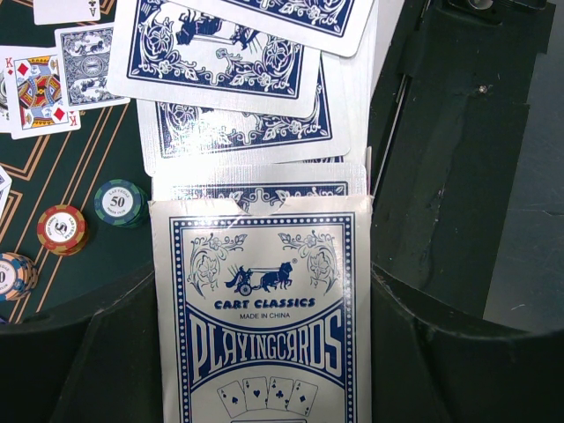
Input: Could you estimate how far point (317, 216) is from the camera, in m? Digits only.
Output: 0.102
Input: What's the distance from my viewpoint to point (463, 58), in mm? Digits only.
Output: 375
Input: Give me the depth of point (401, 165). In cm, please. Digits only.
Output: 35.5
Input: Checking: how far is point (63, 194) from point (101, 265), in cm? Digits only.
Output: 7.7
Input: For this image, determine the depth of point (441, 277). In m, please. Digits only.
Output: 0.339
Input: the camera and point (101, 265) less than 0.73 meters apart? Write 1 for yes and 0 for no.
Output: 1
